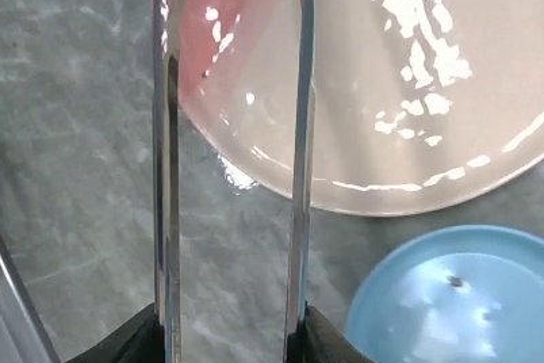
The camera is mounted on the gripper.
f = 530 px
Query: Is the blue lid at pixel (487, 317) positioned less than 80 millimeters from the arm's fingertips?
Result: Nope
